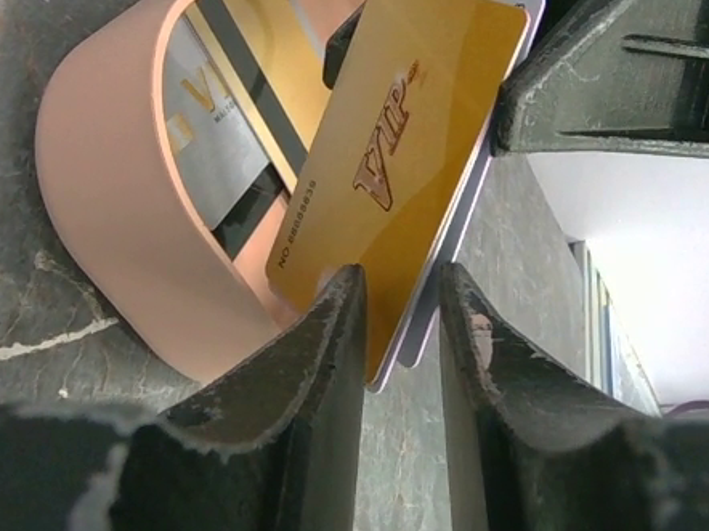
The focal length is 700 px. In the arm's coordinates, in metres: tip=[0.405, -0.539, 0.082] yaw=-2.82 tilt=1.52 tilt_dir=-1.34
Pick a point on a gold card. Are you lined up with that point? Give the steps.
Gold card: pixel (438, 34)
Spot straight below the gripper: (399, 274)
Error right in the image ≈ -0.021 m (measured parallel to the ground, though from here the point appears right of the landing spot)
Error up in the image ≈ 0.043 m
Image right, in the arm's axes = (cos(yaw), sin(yaw)) = (cos(-2.82), sin(-2.82)) = (-0.949, -0.316)
Image up, in the arm's axes = (-sin(yaw), cos(yaw)) = (0.316, -0.949)
Move = error right × image right + error up × image up = -0.021 × (-0.949, -0.316) + 0.043 × (0.316, -0.949) = (0.034, -0.034) m
New position = tip + move = (0.405, -0.539) + (0.034, -0.034) = (0.439, -0.573) m
Distance to move = √(0.034² + (-0.034)²) = 0.048 m
Lined up (within 0.02 m)? 0.048 ≥ 0.02, so no
